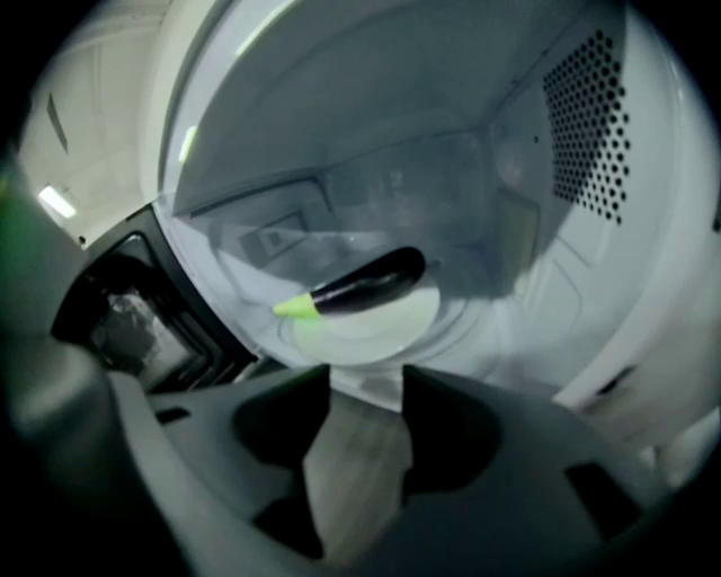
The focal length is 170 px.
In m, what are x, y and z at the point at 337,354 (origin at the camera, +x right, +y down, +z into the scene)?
(-0.023, 0.060, 0.140)

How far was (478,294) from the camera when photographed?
0.488 ft

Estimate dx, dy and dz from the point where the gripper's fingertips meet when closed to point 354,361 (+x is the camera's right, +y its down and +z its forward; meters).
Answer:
(-0.001, 0.008, 0.023)

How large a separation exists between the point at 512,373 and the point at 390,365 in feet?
0.28

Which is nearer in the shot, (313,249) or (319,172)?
(319,172)

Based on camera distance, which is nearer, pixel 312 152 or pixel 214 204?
pixel 214 204

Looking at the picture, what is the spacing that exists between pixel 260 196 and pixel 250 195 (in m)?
0.02

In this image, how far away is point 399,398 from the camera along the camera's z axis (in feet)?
0.36

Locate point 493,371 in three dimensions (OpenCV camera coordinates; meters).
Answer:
(0.086, 0.057, 0.089)

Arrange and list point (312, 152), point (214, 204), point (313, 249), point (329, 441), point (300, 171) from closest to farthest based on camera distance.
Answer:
point (329, 441) < point (214, 204) < point (312, 152) < point (300, 171) < point (313, 249)

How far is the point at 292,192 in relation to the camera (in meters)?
0.24

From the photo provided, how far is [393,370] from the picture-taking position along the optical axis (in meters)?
0.12

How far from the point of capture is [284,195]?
0.751ft

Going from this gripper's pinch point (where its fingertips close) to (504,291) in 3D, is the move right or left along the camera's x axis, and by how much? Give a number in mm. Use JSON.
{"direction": "right", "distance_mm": 144}

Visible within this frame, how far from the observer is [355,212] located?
29.7cm

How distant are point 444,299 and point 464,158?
18.3 cm

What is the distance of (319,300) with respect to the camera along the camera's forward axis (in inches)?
6.11

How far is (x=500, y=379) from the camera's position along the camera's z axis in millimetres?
83

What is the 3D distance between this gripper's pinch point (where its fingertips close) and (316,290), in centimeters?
8.4

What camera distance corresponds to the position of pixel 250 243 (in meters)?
0.21

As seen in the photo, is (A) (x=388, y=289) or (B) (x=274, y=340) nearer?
(A) (x=388, y=289)

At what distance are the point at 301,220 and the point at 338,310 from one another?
199 mm

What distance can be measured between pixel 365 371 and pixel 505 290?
5.90 inches

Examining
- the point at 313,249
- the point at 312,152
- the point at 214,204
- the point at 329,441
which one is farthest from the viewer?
the point at 313,249

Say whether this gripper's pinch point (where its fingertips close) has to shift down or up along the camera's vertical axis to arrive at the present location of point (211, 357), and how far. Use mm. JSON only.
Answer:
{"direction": "down", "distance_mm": 40}

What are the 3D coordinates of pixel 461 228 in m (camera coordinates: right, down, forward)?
(0.149, -0.087, 0.232)

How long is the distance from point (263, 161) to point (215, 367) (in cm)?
26.2
